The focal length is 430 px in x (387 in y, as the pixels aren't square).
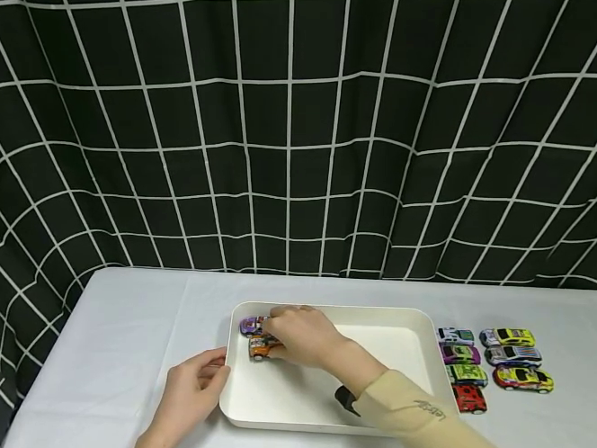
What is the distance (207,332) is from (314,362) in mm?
196

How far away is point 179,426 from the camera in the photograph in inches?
15.96

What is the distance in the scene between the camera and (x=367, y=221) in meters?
0.626

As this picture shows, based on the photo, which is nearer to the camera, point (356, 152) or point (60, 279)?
point (356, 152)

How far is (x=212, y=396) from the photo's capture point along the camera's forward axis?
44.8 centimetres

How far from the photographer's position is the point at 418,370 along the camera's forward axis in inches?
22.02

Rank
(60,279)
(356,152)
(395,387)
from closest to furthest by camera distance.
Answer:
(395,387) < (356,152) < (60,279)

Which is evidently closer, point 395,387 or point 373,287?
point 395,387

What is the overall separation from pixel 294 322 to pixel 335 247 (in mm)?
201

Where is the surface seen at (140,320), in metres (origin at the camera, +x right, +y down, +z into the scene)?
(-0.232, 0.157, 0.599)

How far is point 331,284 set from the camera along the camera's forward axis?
673mm

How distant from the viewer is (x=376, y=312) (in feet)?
2.033

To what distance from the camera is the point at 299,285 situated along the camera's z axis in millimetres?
671

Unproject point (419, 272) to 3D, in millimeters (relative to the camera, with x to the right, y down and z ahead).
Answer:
(185, 84, 674)

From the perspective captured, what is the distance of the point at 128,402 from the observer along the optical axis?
493 millimetres

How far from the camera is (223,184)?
0.565 m

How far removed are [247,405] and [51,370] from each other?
0.889ft

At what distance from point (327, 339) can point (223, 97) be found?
1.033 feet

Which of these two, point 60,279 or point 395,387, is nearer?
point 395,387

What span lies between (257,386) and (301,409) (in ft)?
0.208

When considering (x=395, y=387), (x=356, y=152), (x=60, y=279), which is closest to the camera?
(x=395, y=387)

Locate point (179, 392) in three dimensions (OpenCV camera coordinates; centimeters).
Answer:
(-12.5, 19.7, 42.8)

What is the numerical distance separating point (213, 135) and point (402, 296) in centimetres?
37.6
